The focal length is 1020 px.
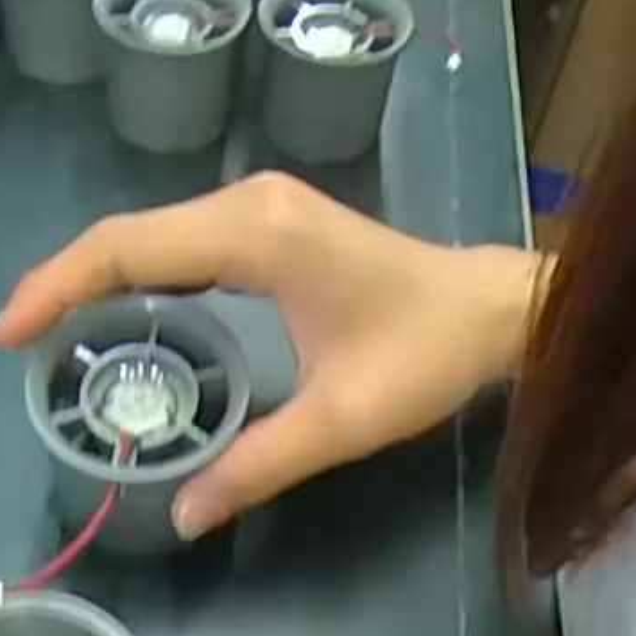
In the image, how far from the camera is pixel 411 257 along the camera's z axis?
27.0 centimetres

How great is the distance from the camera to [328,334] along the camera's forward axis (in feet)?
0.81

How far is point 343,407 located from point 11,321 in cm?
8.4

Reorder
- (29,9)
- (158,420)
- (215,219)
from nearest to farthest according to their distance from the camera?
(215,219) → (158,420) → (29,9)

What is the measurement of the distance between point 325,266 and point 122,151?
173mm

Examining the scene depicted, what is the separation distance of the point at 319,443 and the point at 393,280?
1.74 inches

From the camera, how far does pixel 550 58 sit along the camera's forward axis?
523mm

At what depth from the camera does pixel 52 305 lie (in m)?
0.24

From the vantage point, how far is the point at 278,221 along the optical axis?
24.0 cm

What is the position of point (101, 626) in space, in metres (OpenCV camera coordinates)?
(-0.046, 0.066, 0.218)

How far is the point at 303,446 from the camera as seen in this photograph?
0.820ft

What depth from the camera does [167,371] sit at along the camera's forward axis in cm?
27.0

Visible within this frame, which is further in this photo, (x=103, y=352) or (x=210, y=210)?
(x=103, y=352)

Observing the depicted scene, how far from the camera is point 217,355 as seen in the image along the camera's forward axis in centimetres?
27.5

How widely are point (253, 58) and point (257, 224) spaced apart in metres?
0.14

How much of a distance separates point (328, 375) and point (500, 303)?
5.4 cm

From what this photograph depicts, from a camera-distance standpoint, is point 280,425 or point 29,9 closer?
point 280,425

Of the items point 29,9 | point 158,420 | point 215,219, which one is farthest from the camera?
point 29,9

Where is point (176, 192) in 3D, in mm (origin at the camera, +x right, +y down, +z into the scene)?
(-56, -50, 403)

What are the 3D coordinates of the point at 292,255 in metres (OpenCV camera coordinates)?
(-0.006, -0.015, 0.240)

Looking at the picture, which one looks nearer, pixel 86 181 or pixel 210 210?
pixel 210 210

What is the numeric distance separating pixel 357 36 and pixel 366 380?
0.18m

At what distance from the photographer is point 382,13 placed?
0.39m
